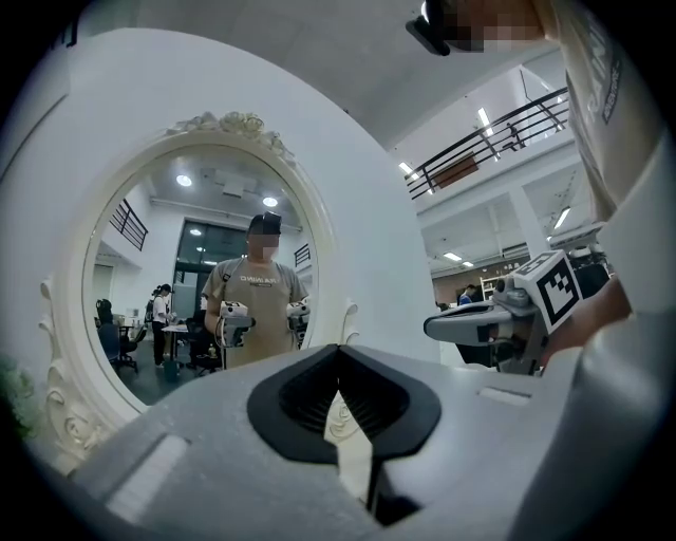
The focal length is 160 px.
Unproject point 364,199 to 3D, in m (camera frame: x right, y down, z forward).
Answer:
(0.100, -0.264, 0.588)

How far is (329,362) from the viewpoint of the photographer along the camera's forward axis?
0.306 feet

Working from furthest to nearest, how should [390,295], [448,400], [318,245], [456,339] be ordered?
[390,295]
[318,245]
[456,339]
[448,400]

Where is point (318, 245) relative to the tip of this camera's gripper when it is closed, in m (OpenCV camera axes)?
(-0.056, -0.104, 0.260)

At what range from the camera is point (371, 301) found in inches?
18.68

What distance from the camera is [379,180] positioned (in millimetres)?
743

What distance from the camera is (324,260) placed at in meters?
0.365

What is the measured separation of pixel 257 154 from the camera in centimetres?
35.1

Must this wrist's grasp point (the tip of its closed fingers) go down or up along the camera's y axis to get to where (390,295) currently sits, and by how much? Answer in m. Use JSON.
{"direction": "down", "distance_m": 0.047}

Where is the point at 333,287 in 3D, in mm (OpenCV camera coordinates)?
(-13, 47, 358)

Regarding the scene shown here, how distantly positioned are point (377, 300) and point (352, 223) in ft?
0.851

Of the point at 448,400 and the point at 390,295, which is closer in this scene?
the point at 448,400

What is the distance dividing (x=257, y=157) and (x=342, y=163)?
1.075 feet

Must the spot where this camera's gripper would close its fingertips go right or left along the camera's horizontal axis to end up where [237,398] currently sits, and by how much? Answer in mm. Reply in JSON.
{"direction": "left", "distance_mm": 48}

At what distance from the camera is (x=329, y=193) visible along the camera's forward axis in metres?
0.460

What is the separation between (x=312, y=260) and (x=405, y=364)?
316 millimetres

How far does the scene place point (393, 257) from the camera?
624 millimetres

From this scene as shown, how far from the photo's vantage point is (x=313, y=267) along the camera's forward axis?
36.4 cm

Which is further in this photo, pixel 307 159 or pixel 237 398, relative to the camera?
pixel 307 159

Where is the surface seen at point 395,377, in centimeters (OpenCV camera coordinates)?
(2.6, 5.1, 6.2)

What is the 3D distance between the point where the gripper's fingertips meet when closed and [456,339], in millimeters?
145

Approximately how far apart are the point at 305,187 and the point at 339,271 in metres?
0.226

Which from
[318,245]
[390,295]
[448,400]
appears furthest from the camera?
[390,295]

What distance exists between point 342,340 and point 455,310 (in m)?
0.243

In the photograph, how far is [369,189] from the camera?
0.636 m

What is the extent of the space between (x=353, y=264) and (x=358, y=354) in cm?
37.3
